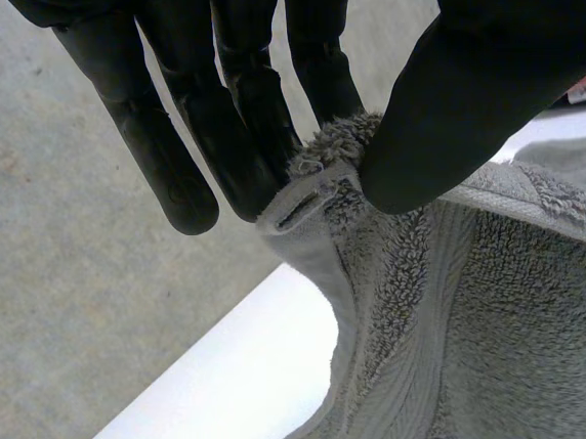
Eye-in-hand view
<question>Camera distance of the spot at pixel (28, 129)?
A) 0.595 m B) 5.798 m C) 2.714 m D) 1.271 m</question>
<answer>A</answer>
<question>what depth is the spot at pixel (34, 345) at
A) 0.270 m B) 0.932 m C) 0.616 m D) 0.408 m</question>
<answer>C</answer>
<question>Estimate how far from the lens the spot at pixel (537, 131) is.
A) 0.363 m B) 0.212 m C) 0.620 m</question>
<answer>C</answer>
<question>what is distance of the spot at pixel (5, 237) to the camera
A) 0.591 m B) 0.419 m</question>
<answer>A</answer>
<question>Tell me the distance from the viewpoint to the spot at pixel (241, 420).
A) 0.266 m B) 0.474 m</question>
<answer>B</answer>
<question>How far away from the viewer does the spot at pixel (262, 335) sit?
A) 0.137 m B) 0.606 m C) 0.065 m D) 0.288 m</question>
<answer>B</answer>
<question>Checking: how far is the spot at pixel (293, 275) from my camera right now?
A) 1.700 m B) 0.459 m C) 0.710 m D) 1.098 m</question>
<answer>C</answer>
<question>Please compute the straight-line distance between the spot at pixel (537, 131) and the spot at pixel (262, 335).
A) 1.101 m B) 0.256 m C) 0.530 m</question>
<answer>C</answer>
